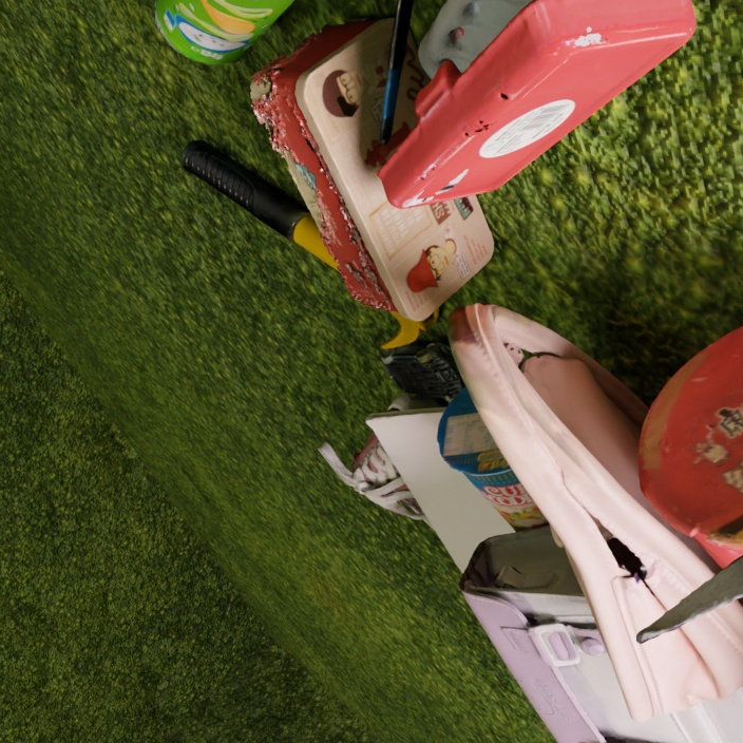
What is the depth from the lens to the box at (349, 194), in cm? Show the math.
Edge pixels: (311, 36), (448, 298)
Actual size across the view ≈ 18.2 cm
Size in pixels = √((448 - 311)² + (298 - 36)²) = 296 px
Focal length ≈ 970 px
Distance from the camera = focal length · actual size / size in pixels = 970 · 18.2 / 296 = 59.6 cm
